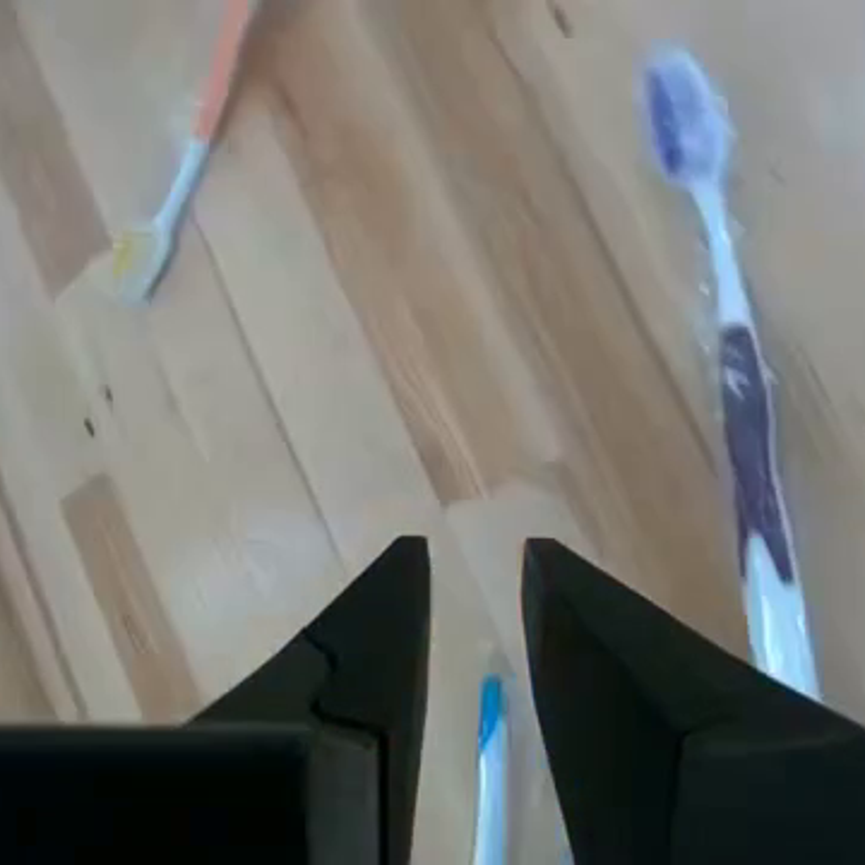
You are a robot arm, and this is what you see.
[request] Which direction and how far sideways to align the fingertips with the purple toothbrush at (726, 361), in inches?
[reply] right 2.7 inches
[request] how far is the purple toothbrush at (726, 361) in front of gripper along the direction its pointing
(Unit: inches)
[reply] roughly 3.5 inches
